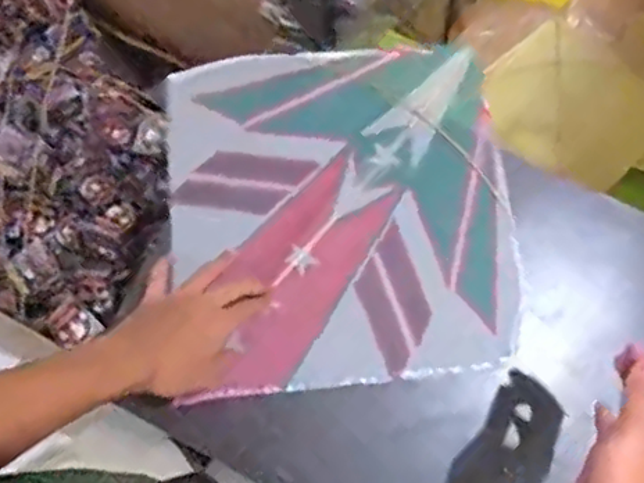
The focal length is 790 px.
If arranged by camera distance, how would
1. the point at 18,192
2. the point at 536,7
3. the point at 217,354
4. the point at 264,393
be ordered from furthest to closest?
the point at 536,7 > the point at 18,192 > the point at 264,393 > the point at 217,354

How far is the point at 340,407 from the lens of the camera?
0.750m

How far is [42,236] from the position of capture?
1079 millimetres

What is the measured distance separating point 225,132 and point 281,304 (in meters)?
0.183

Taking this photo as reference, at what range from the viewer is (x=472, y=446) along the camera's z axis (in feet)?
2.422

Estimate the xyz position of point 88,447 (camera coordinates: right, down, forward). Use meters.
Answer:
(-0.218, 0.192, 0.739)

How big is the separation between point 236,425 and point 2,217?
519 mm

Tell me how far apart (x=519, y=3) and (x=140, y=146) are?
0.813 m

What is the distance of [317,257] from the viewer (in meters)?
0.762

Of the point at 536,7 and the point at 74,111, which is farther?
the point at 536,7

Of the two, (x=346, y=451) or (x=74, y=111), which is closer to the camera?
(x=346, y=451)

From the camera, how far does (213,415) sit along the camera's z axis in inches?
29.19

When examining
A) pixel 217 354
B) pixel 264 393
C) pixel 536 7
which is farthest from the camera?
pixel 536 7

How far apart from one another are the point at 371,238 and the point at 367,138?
101 millimetres

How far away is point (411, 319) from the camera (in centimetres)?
76.1

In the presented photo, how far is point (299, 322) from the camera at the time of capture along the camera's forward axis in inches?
29.76

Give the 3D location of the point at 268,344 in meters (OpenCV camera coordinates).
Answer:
(-0.051, 0.098, 0.750)

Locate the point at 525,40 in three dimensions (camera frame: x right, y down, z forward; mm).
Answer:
(391, -385, 1516)

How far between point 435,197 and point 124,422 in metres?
0.375

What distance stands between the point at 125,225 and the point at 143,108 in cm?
16.4

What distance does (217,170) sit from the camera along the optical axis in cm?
79.0

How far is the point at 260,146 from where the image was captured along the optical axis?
0.794 meters

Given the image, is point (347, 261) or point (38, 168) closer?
point (347, 261)
